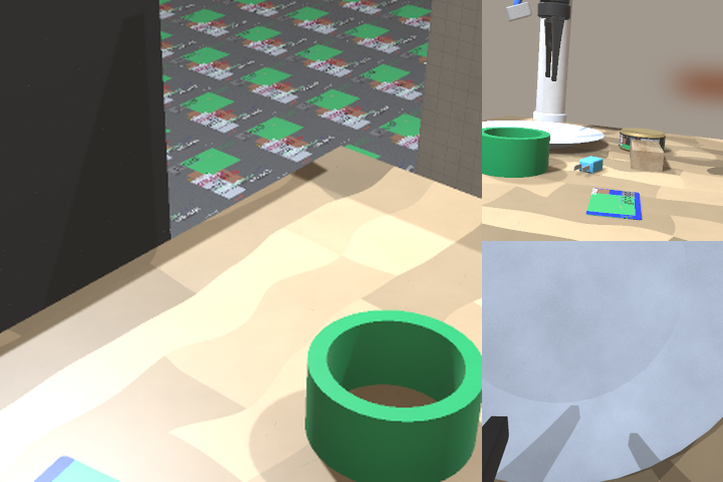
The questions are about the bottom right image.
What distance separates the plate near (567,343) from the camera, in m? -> 0.225 meters
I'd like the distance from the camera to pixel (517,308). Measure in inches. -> 8.4 inches
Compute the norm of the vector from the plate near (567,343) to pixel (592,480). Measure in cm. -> 9.5 centimeters
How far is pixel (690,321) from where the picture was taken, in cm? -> 22.7 centimeters
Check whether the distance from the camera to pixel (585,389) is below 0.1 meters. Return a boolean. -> false
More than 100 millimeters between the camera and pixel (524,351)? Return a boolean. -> true
